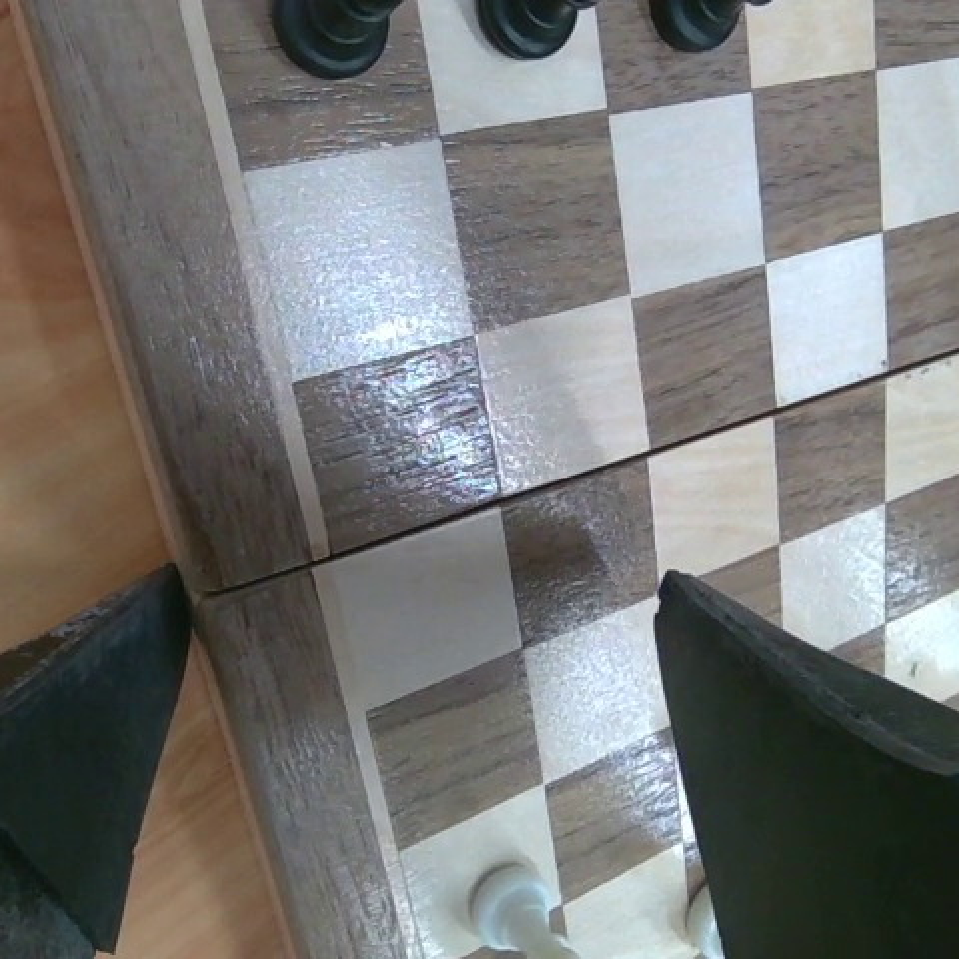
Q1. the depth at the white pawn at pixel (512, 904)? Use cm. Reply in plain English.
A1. The camera is 17.9 cm from the white pawn at pixel (512, 904).

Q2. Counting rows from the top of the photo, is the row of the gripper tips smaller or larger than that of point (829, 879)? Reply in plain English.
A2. The row number is smaller for the gripper tips.

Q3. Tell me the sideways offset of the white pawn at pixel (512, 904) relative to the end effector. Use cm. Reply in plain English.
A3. Best guess: 1.8 cm to the right.

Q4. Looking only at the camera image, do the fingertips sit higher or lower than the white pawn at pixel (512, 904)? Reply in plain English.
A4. The fingertips are higher in the camera image.

